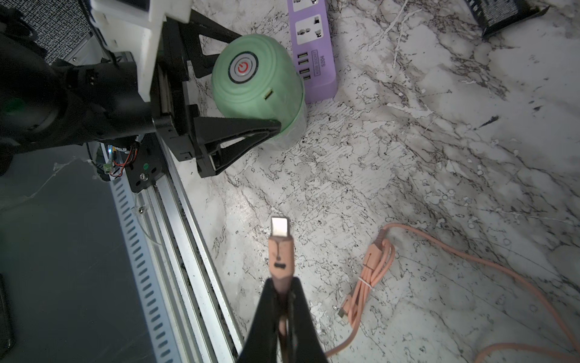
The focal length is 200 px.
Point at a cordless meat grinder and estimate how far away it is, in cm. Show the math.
Position in the image: (257, 84)
Endpoints: (242, 117), (291, 58)
Size in the image = √((291 - 242)² + (117 - 58)²) = 77 px
Actual size ≈ 6.8 cm
Distance = focal length × actual size / size in the image = 200 × 6.8 / 77 = 17.7 cm
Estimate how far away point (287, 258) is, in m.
0.09
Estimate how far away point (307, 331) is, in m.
0.06
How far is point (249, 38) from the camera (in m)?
0.19
